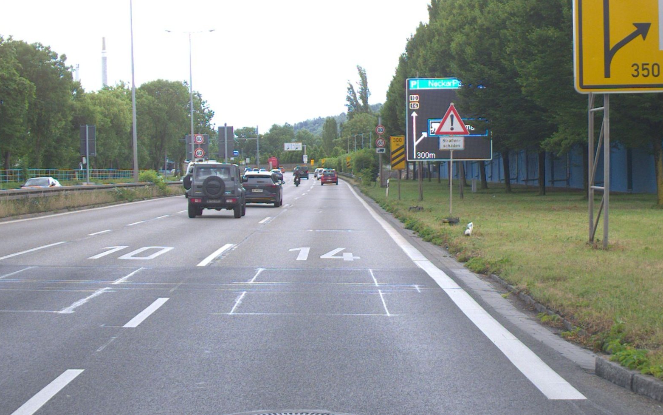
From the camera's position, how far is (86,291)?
17540 millimetres

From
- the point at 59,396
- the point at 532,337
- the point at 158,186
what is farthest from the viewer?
the point at 158,186

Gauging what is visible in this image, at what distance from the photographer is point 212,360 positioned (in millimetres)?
11443

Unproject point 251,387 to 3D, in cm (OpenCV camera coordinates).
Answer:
(-55, 124, 1011)

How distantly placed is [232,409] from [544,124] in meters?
46.3

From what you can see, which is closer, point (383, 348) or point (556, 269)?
point (383, 348)

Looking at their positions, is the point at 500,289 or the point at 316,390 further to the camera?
the point at 500,289

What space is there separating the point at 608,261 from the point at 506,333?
7.15 meters

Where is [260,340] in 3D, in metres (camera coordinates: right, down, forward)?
(-0.62, 1.16, 12.82)

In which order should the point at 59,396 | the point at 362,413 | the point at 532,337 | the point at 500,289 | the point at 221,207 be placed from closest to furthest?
the point at 362,413 → the point at 59,396 → the point at 532,337 → the point at 500,289 → the point at 221,207

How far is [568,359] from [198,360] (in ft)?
9.68

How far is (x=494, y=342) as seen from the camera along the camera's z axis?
12.6m

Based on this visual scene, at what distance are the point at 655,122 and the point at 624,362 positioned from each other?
34569 millimetres

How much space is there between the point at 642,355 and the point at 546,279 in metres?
8.51

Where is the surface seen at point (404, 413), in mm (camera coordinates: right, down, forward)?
(449, 1249, 8915)

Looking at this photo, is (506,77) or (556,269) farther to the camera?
(506,77)

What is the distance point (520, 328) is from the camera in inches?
548

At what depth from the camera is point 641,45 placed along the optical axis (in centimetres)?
2225

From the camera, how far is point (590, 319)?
45.6 feet

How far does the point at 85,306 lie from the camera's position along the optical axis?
15701 millimetres

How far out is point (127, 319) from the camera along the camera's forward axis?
1442cm

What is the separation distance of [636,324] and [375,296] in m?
4.97

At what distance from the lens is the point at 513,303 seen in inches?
654
